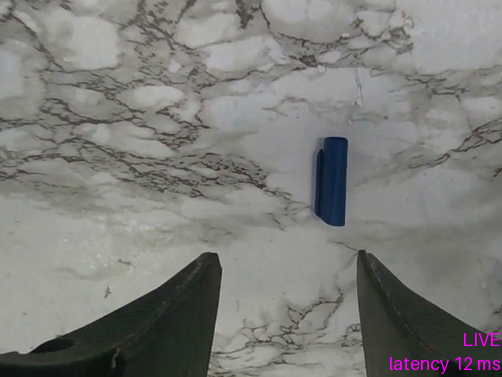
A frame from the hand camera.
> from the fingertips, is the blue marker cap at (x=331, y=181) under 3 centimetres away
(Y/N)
N.
